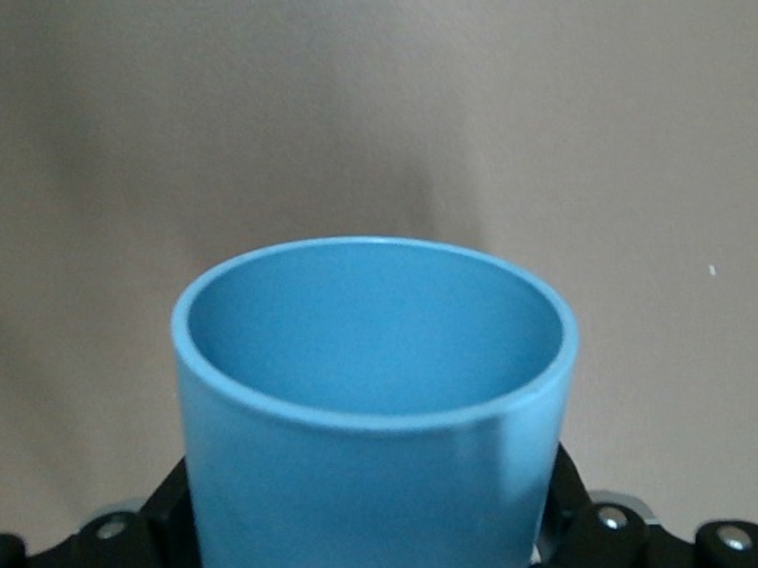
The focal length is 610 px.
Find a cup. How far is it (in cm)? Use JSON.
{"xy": [375, 384], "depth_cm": 15.8}
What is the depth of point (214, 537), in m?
0.11
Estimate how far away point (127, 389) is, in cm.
21.5
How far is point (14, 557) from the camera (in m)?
0.10
